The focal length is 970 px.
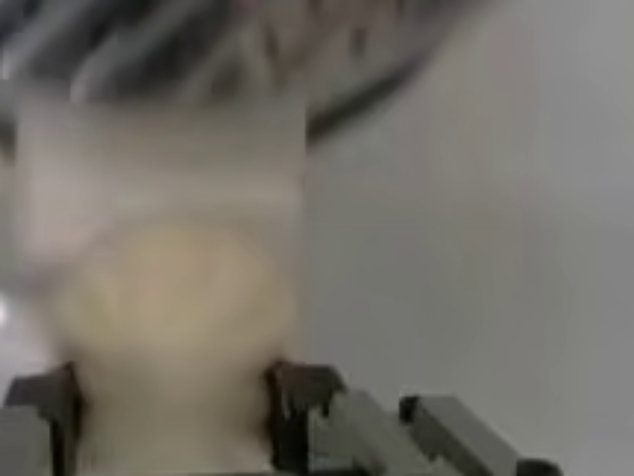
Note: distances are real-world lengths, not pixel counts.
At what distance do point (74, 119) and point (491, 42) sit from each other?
0.335 metres

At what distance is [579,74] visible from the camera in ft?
1.866

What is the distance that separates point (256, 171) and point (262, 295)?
0.207 ft

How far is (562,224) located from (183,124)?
12.34 inches

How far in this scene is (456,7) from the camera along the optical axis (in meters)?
0.302

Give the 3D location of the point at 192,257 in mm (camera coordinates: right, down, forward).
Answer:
(-31, 5, 240)

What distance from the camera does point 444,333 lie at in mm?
518

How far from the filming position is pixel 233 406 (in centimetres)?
23.4

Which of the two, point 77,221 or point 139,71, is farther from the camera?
point 139,71

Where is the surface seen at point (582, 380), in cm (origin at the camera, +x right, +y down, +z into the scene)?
(13.1, 7.1, 53.5)

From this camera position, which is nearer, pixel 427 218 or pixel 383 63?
pixel 383 63

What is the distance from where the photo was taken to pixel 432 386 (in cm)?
51.1

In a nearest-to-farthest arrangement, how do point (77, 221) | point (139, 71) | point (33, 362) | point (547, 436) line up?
point (77, 221) < point (139, 71) < point (33, 362) < point (547, 436)

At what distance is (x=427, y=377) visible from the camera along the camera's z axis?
1.675ft

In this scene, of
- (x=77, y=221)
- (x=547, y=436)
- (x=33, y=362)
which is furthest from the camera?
(x=547, y=436)

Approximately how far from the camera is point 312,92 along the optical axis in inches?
11.81

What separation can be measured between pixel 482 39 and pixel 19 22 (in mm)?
306

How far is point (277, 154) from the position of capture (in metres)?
0.296

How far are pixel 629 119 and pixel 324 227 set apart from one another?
0.188m

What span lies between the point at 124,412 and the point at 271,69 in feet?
0.516

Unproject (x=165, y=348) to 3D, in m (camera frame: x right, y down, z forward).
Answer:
(-0.036, 0.026, 0.231)

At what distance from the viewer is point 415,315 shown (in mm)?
515
